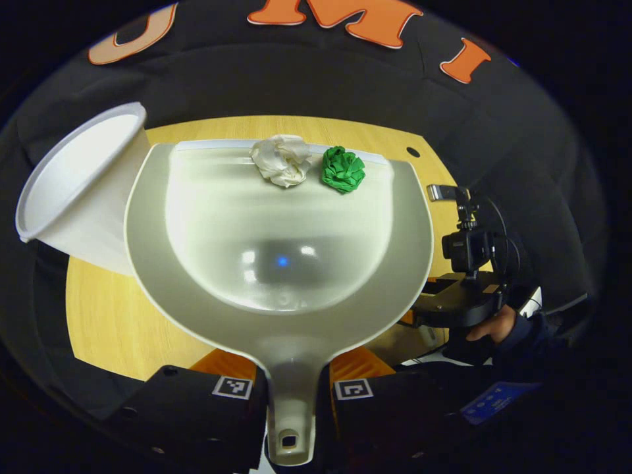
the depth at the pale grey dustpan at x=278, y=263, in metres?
Estimated at 0.156 m.
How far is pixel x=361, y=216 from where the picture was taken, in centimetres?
It's about 17.9 cm away.
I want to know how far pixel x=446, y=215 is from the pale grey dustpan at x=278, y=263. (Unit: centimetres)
Roughly 57.0 cm in a straight line.
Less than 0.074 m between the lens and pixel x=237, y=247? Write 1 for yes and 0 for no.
0
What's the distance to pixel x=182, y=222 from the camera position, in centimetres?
That's 14.0 cm.
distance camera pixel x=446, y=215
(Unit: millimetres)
That's 535 mm.
